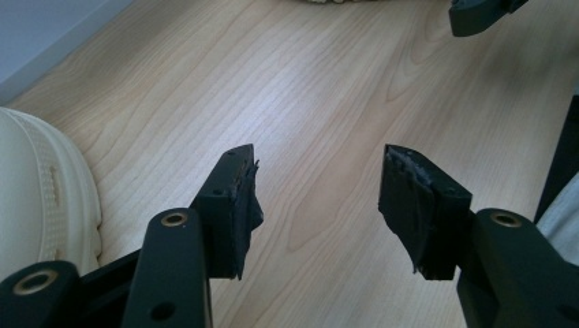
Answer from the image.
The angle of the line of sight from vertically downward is 23°.
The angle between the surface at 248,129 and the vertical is 90°.
